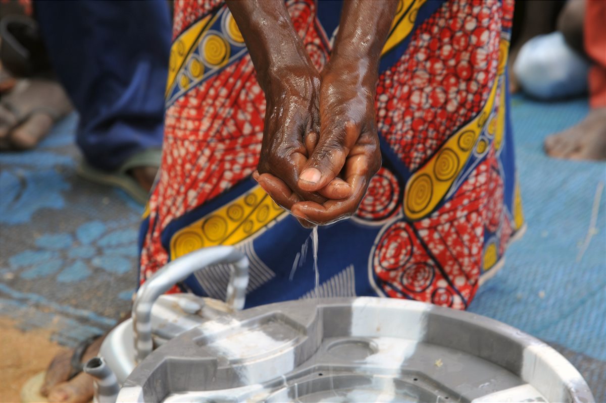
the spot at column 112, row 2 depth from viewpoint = 196cm
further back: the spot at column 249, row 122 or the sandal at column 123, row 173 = The sandal at column 123, row 173
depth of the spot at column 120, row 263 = 177cm
